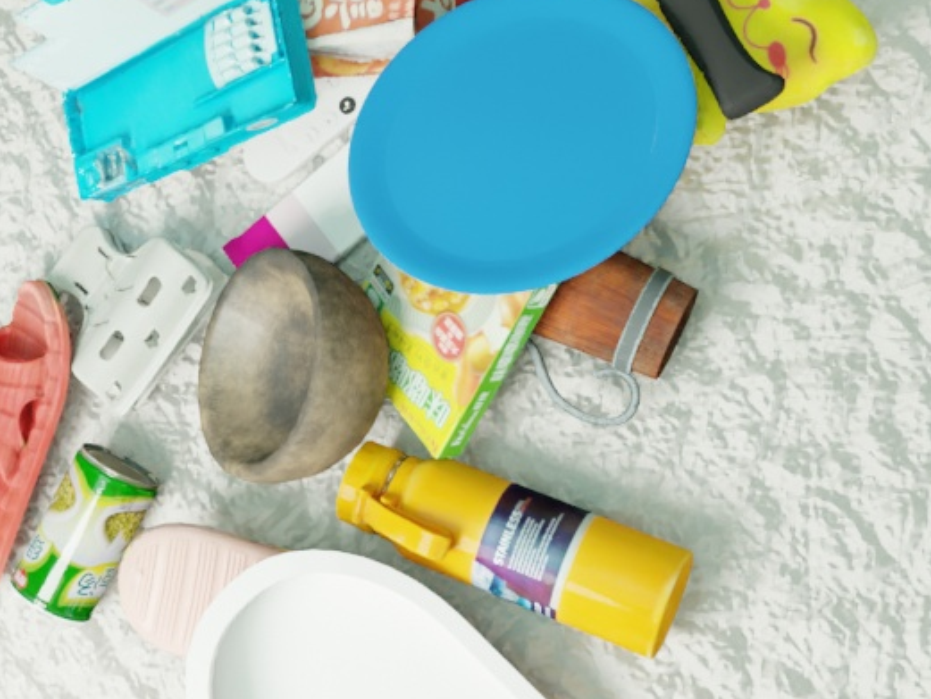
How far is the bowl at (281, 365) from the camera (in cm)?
112.9
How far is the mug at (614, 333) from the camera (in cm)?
108.7
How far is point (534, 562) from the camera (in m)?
1.052
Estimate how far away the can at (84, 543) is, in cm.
121.0
